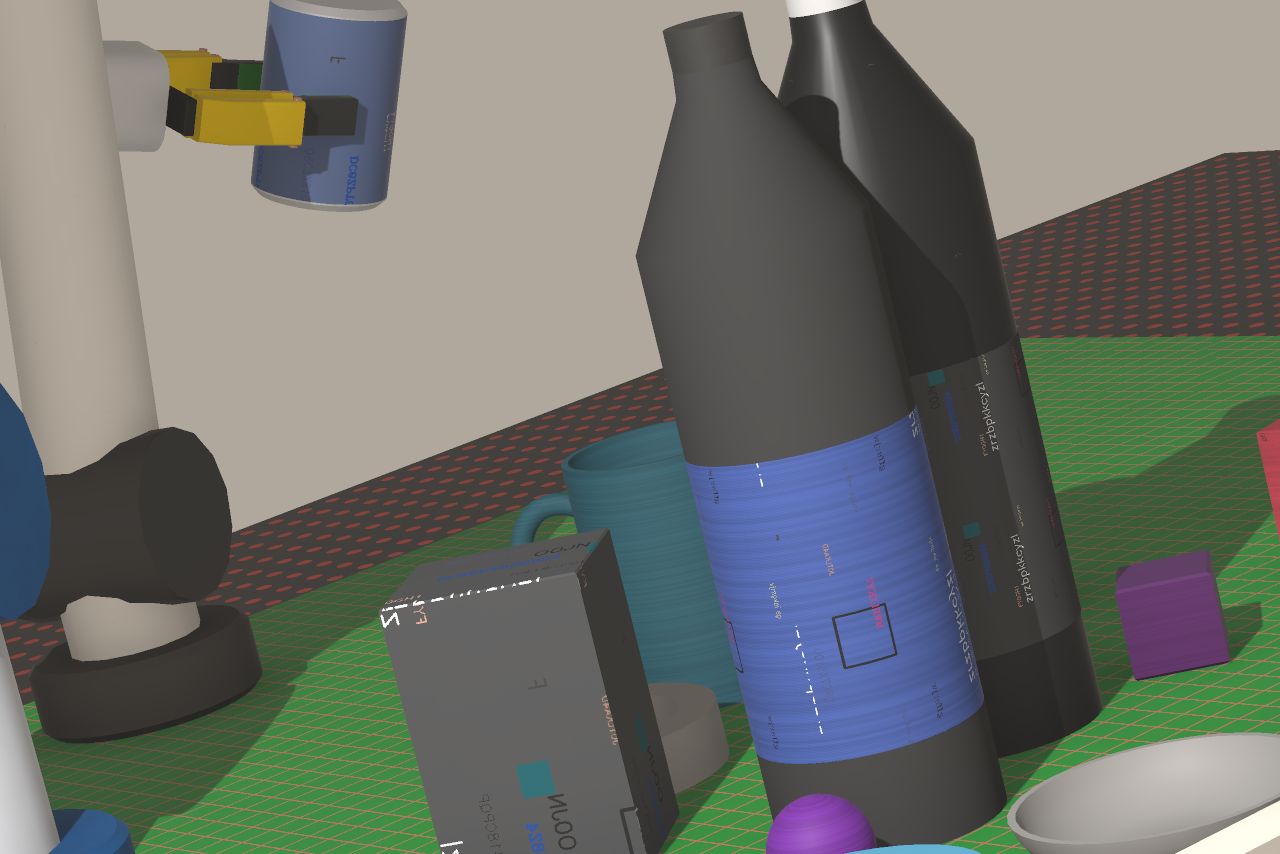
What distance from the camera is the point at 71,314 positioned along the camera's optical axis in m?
2.100

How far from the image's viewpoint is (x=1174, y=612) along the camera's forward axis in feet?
5.801

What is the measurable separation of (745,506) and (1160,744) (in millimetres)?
172

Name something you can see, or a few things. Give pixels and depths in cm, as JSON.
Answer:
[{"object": "bottle", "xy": [809, 460], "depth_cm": 159.6}, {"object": "box", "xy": [530, 702], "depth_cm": 167.5}]

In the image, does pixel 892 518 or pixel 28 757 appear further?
pixel 28 757

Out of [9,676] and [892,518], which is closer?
[892,518]

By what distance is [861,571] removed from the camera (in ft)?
5.267

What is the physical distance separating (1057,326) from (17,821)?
203.30 inches

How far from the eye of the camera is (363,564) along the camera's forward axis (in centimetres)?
634.9

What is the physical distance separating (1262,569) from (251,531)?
496.2 cm

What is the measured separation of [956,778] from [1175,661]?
17.8cm

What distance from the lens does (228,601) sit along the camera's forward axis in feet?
20.743

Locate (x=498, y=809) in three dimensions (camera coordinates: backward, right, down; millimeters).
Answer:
(-1687, -54, 146)

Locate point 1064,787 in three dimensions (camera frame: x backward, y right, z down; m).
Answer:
(-1.581, 0.152, 0.129)

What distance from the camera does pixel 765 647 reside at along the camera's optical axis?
162.2cm

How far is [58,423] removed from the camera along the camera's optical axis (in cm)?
210.2

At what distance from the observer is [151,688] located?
2.091 m

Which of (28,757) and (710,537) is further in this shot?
(28,757)
